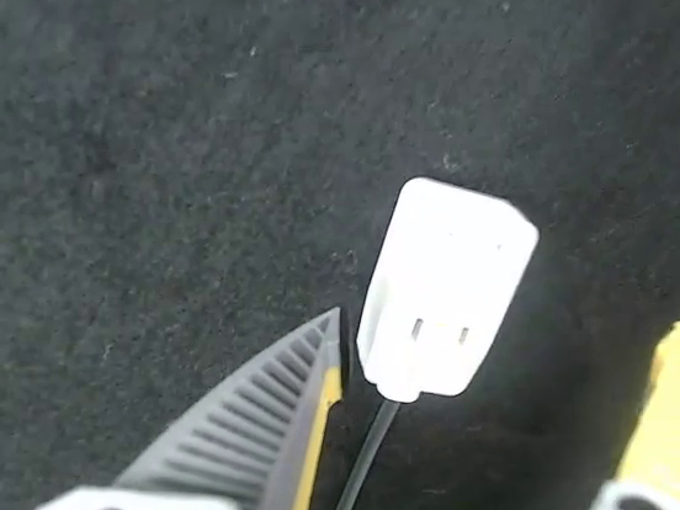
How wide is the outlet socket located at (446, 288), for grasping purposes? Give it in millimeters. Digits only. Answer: 34
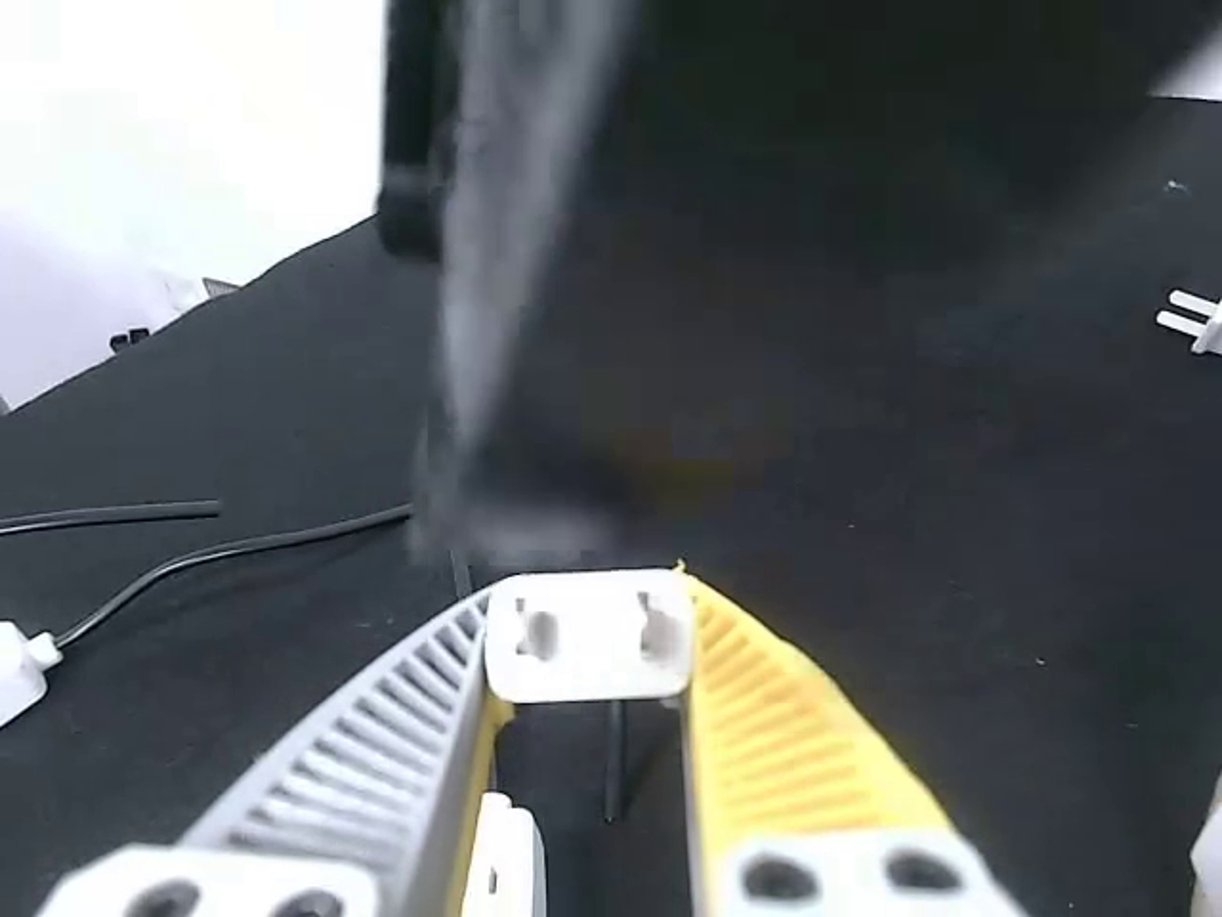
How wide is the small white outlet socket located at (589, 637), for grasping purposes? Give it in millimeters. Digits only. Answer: 15
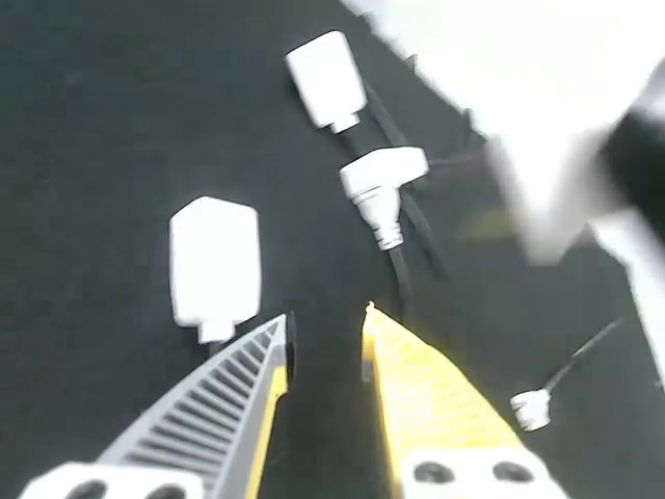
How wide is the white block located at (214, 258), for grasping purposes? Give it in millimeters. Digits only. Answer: 36
